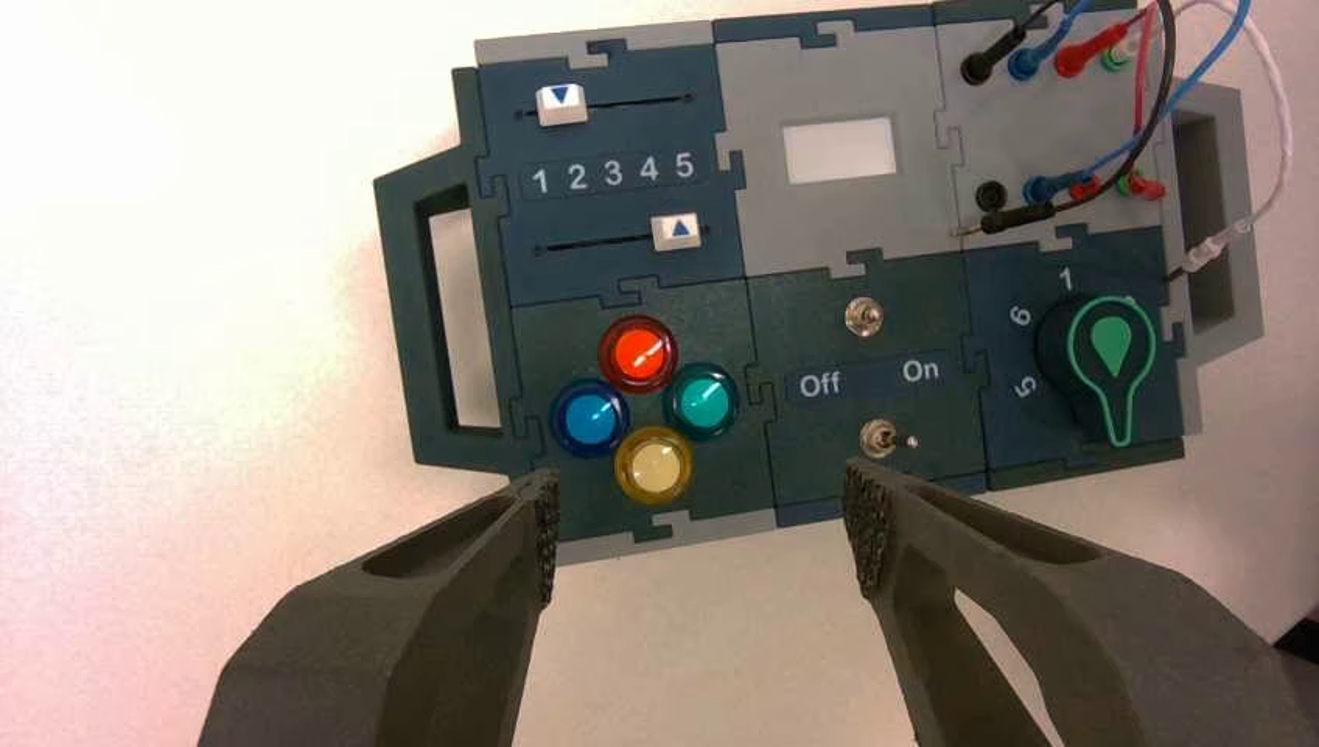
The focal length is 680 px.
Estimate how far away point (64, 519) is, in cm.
32.4
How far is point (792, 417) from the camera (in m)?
0.289
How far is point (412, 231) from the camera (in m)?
0.271
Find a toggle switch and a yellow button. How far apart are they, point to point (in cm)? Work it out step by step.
Toggle switch: pixel (881, 441), depth ≈ 29.4 cm
Yellow button: pixel (655, 466), depth ≈ 26.7 cm
Difference in the image plane ≈ 9.8 cm
Depth difference = 29.4 - 26.7 = 2.7 cm
Distance = sqrt(difference in the image plane^2 + depth difference^2) = sqrt(9.8^2 + 2.7^2) = 10.2 cm
